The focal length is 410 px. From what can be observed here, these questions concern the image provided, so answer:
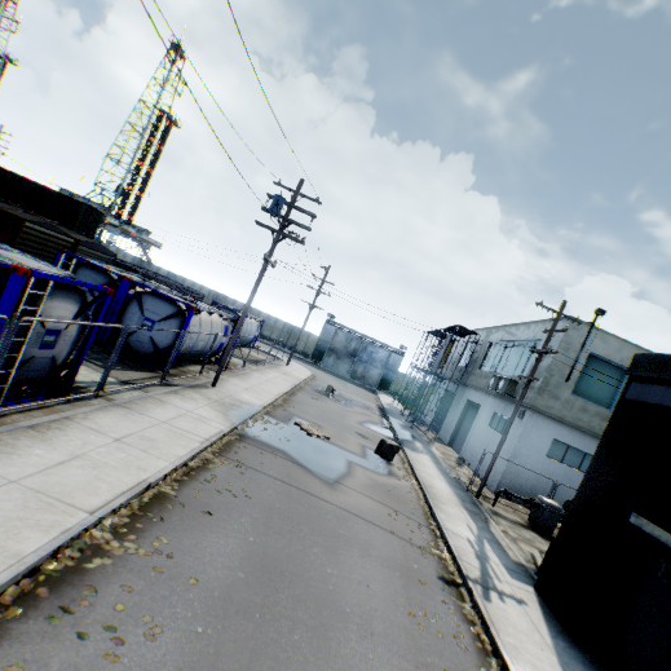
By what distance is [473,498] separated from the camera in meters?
18.3

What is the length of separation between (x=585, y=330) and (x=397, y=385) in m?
36.2

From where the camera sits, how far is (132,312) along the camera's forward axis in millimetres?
17713

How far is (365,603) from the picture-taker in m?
7.60

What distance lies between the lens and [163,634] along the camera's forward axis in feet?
17.3

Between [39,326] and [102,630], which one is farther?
[39,326]

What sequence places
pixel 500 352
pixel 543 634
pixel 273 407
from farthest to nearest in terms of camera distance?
pixel 500 352 → pixel 273 407 → pixel 543 634

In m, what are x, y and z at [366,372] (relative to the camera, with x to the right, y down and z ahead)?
(4.30, 5.22, 55.69)

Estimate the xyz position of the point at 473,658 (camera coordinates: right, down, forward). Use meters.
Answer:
(2.56, 5.98, 7.21)

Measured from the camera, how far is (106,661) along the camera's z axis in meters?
4.65

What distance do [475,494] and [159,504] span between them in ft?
51.0

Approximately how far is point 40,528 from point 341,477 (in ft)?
31.5

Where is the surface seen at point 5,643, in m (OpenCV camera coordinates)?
(-3.51, 3.30, 4.44)

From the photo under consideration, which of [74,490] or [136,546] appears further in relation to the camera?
[74,490]

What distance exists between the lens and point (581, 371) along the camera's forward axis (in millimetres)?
20641

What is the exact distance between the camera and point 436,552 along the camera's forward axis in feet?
36.6

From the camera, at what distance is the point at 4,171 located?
116 feet

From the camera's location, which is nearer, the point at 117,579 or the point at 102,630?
the point at 102,630

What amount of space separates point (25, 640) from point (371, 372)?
2041 inches

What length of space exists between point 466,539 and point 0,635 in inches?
459

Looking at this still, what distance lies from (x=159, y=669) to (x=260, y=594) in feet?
7.04

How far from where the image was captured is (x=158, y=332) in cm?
1756

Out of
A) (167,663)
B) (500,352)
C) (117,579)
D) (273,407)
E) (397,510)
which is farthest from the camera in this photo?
(500,352)
